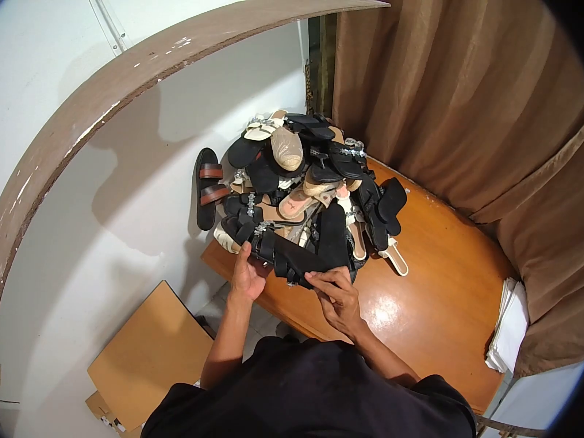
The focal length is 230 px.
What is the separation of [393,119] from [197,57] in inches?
29.02

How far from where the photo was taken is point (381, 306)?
2.309 feet

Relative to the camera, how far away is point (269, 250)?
0.415m

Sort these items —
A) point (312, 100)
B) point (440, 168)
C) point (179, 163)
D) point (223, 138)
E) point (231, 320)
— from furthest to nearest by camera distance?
point (312, 100) > point (440, 168) > point (223, 138) > point (179, 163) > point (231, 320)

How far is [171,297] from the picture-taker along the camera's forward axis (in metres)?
0.762

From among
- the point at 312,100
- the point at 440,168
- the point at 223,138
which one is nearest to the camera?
the point at 223,138

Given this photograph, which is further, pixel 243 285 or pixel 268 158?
pixel 268 158

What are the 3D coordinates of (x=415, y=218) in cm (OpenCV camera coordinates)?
(50.9, 0.0, 82.4)

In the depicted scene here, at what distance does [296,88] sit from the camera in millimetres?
799

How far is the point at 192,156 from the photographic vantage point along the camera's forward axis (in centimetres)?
62.2

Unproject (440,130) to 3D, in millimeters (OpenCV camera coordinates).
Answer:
(513, -296, 599)

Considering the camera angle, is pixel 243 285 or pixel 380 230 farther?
pixel 380 230

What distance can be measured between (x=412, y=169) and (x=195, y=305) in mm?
1429

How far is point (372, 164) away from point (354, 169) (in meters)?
0.404

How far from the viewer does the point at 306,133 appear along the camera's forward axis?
0.697 m

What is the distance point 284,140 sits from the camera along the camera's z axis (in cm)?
64.0

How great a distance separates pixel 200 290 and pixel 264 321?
0.455 metres

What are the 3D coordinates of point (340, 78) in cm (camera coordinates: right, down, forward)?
(18.9, -51.2, 69.5)

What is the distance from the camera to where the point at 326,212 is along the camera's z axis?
2.484 feet

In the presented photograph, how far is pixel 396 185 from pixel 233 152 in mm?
646

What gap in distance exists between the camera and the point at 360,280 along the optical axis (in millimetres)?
736

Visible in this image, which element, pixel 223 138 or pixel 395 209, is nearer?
pixel 223 138

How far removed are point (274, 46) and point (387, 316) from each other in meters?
0.970
